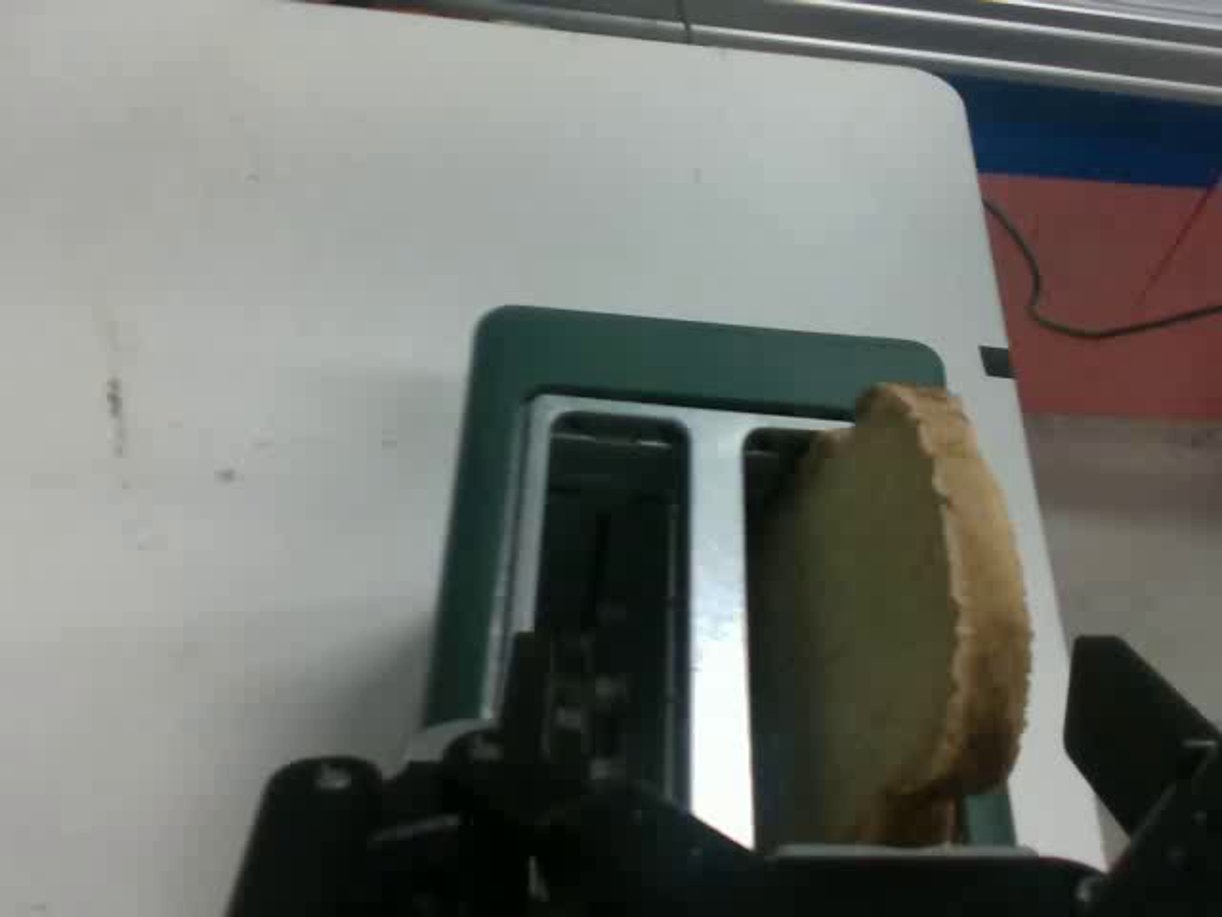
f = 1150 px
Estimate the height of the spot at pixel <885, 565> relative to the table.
0.187 meters.
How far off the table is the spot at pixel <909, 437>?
0.203 meters.
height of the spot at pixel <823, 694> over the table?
0.154 meters.
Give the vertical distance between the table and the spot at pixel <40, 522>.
0.000 meters.
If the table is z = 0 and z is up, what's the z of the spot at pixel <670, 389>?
0.161 meters.
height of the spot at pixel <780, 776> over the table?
0.129 meters.
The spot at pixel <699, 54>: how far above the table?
0.000 meters.
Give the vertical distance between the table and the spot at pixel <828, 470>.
0.167 meters.
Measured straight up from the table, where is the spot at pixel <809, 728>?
0.146 meters.
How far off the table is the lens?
0.385 meters.
